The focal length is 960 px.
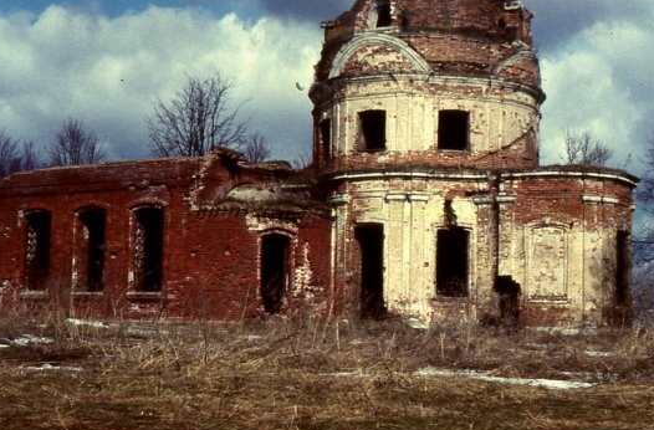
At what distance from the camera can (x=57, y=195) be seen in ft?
81.8

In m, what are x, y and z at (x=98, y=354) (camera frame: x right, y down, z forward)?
(-2.95, 1.81, 12.34)

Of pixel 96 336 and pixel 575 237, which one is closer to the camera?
pixel 96 336

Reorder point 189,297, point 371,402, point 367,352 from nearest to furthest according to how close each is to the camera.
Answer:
point 371,402 < point 367,352 < point 189,297

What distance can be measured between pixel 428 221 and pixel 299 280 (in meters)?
3.64

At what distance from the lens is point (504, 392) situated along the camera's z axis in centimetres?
968

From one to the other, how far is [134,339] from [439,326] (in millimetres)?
4807

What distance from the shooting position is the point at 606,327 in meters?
22.6

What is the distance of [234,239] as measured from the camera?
22.8m

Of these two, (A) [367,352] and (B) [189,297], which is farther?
(B) [189,297]

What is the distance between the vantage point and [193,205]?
22.8 meters

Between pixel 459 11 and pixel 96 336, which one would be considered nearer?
pixel 96 336

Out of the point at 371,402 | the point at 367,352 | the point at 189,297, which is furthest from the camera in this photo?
the point at 189,297

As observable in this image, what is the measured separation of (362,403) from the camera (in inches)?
343

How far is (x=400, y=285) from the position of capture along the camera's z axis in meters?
24.4

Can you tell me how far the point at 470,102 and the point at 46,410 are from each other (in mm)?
18789

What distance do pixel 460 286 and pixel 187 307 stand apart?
710 centimetres

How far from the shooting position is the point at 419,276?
24.4 metres

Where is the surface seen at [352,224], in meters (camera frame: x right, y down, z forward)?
(0.66, 0.24, 25.05)

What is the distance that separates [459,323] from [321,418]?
35.8ft

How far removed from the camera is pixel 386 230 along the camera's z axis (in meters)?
24.7

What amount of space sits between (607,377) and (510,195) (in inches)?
505

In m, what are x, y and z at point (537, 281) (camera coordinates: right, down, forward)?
(5.17, 1.63, 23.67)
